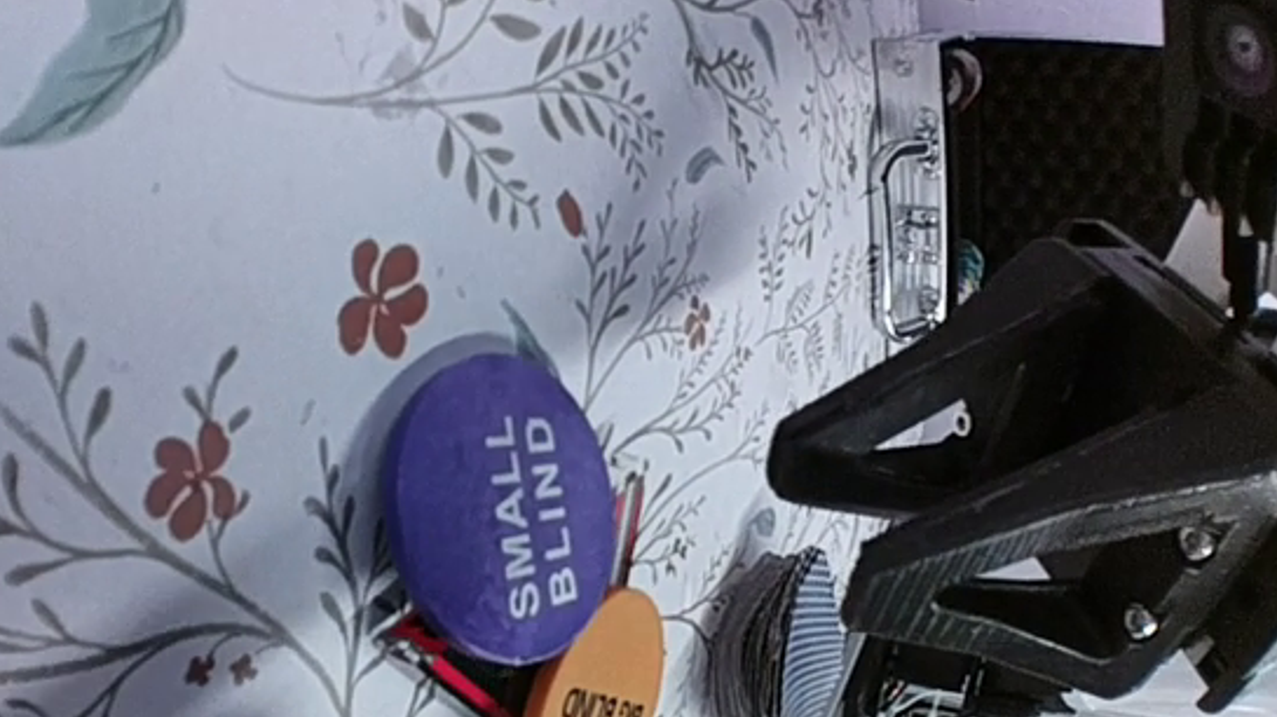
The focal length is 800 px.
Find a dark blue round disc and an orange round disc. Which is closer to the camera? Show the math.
Dark blue round disc: at (493, 467), depth ≈ 11.4 cm
Orange round disc: at (591, 708), depth ≈ 13.7 cm
Comparison: 11.4 < 13.7
Closer: dark blue round disc
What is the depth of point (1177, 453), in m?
0.101
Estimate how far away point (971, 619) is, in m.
0.118
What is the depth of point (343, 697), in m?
0.104
